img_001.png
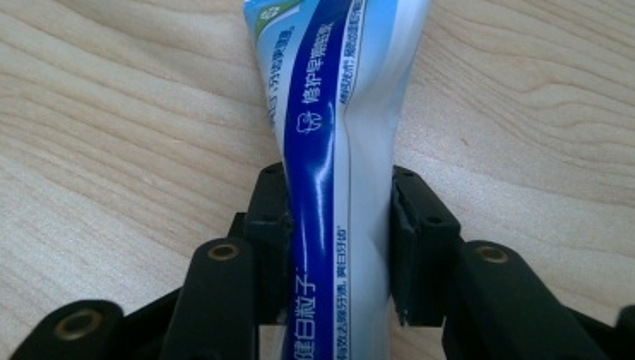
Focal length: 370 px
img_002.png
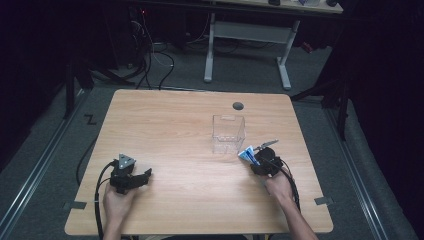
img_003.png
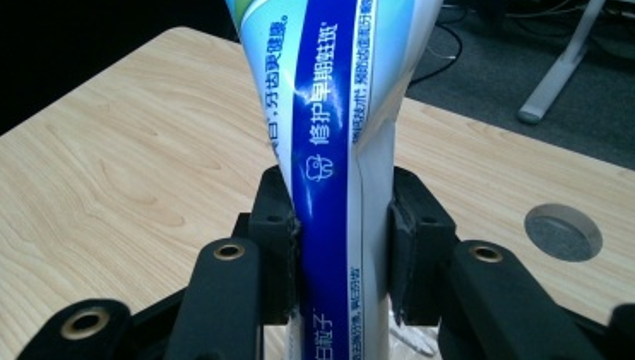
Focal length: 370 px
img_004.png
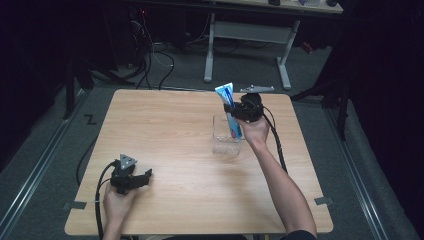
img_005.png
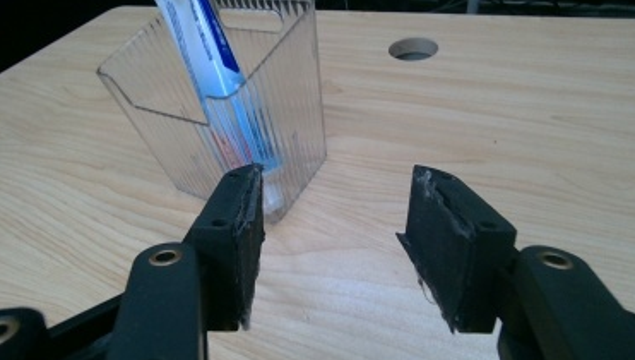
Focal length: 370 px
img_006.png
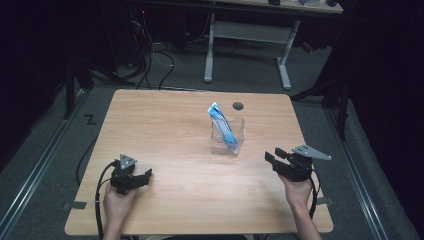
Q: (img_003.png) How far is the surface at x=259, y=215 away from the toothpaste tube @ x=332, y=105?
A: about 2.8 centimetres
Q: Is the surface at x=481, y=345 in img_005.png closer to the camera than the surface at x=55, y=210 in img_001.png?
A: no
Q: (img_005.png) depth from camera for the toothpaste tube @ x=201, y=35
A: about 22.0 centimetres
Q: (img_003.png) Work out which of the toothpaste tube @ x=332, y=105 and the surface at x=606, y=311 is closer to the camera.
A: the toothpaste tube @ x=332, y=105
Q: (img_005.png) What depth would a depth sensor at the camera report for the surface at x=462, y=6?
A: about 174.1 centimetres
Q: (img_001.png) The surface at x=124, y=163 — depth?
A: about 11.3 centimetres
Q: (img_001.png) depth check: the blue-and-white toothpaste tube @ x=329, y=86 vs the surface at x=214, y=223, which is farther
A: the surface at x=214, y=223
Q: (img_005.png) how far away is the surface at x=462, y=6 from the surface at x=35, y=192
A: about 188.3 centimetres
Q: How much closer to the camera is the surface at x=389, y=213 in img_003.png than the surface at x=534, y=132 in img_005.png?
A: 19.1 centimetres
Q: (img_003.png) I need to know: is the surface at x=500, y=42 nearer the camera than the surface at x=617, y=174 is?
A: no
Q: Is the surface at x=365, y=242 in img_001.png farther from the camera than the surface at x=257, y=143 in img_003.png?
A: no
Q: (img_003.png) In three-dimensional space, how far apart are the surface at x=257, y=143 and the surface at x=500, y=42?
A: about 149.9 centimetres
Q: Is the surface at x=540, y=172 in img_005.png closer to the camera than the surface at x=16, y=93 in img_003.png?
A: yes
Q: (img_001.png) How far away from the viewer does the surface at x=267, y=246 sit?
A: about 7.6 centimetres
